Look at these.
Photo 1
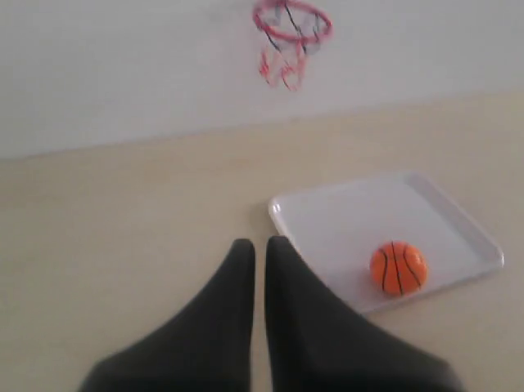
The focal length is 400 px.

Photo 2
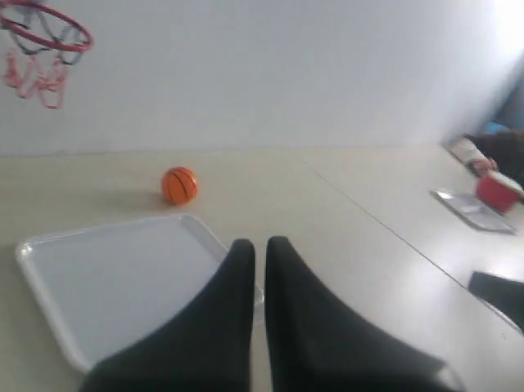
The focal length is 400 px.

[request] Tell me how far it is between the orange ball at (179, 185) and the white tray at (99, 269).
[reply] 19.5 cm
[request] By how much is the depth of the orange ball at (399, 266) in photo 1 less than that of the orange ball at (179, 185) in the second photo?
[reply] 20.7 cm
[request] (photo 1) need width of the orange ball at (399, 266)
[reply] 6.0 cm
